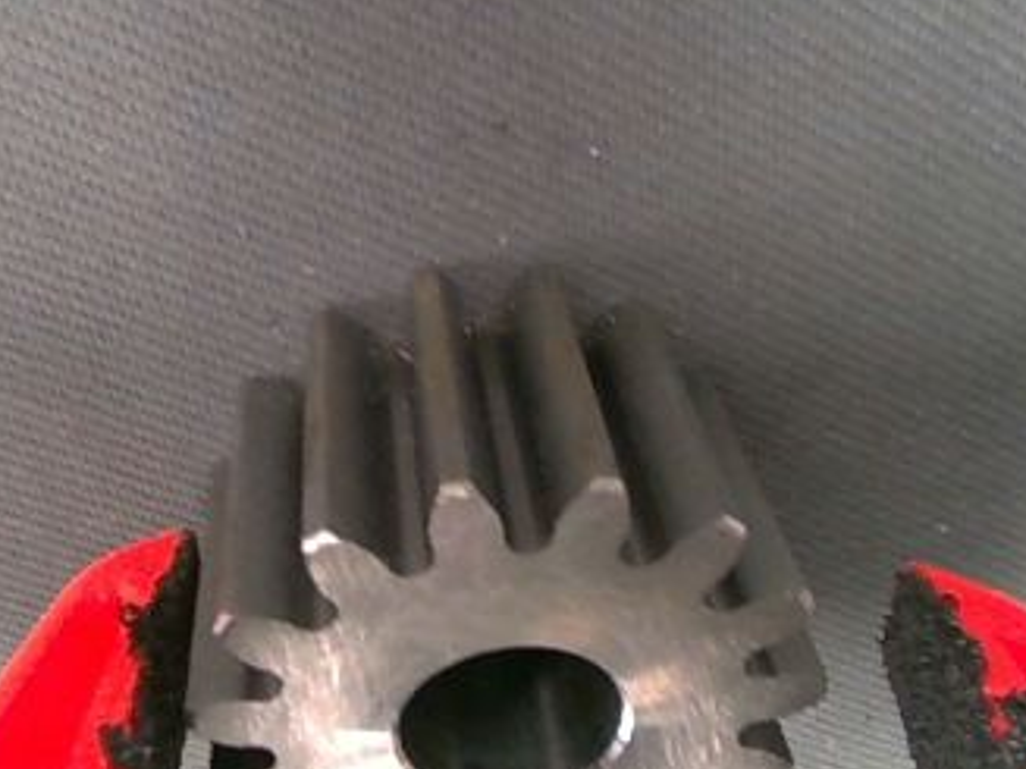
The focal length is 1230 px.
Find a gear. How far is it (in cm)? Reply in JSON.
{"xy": [500, 601], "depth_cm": 7.8}
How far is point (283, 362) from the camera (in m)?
0.092
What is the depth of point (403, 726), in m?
0.087
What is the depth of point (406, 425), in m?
0.089
